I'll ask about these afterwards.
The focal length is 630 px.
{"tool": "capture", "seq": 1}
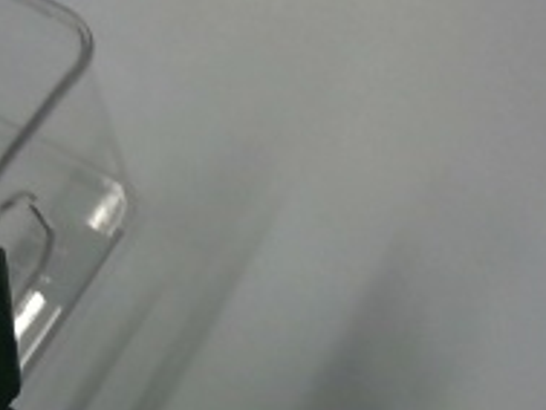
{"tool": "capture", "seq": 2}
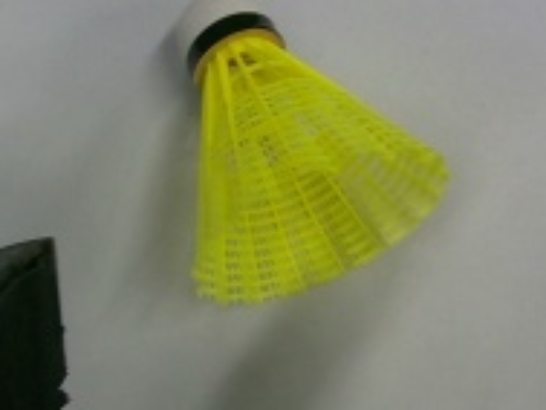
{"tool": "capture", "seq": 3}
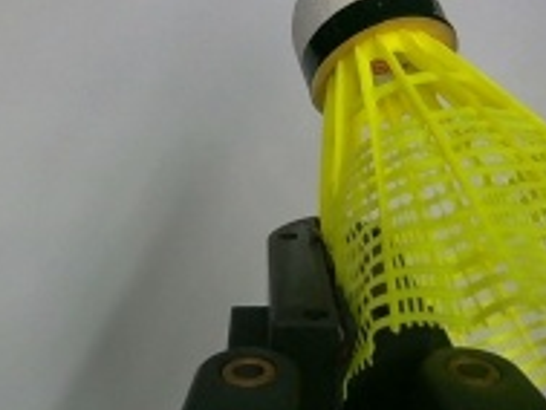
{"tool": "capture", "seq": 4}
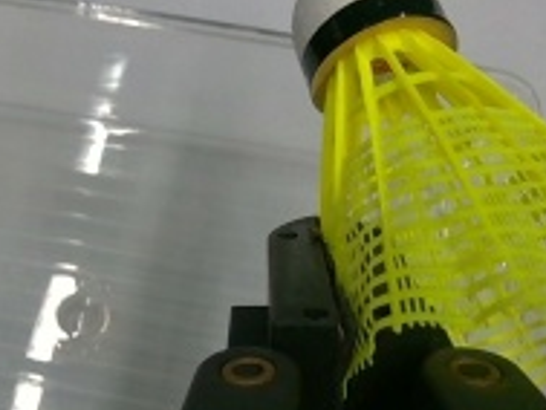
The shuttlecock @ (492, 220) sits 9 cm from the camera.
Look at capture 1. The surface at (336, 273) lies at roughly 20 cm from the camera.
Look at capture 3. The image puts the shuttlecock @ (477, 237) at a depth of 9 cm.
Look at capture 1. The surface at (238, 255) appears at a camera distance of 20 cm.
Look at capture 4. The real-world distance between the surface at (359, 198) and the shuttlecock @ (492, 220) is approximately 2 cm.
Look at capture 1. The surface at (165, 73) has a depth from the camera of 23 cm.
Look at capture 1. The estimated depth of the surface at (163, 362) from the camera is 18 cm.
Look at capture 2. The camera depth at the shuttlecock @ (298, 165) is 17 cm.
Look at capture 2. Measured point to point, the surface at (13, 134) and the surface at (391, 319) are 12 cm apart.
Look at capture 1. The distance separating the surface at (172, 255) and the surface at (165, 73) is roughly 7 cm.
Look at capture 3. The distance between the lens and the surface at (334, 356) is 8 cm.
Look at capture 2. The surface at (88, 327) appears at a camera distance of 17 cm.
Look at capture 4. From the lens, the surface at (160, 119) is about 25 cm away.
